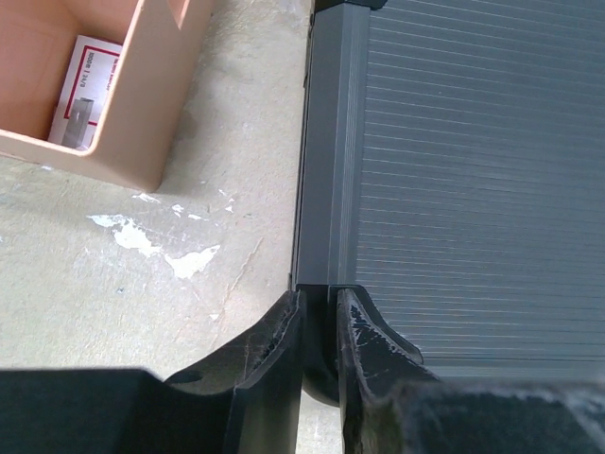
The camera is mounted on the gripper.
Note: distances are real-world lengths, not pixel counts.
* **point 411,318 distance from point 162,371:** 15.8 cm.
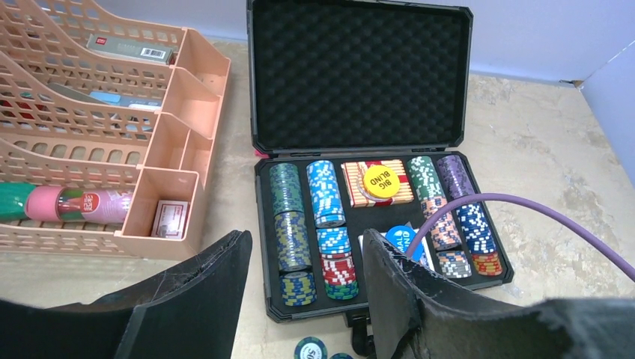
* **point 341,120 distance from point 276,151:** 11.0 cm.
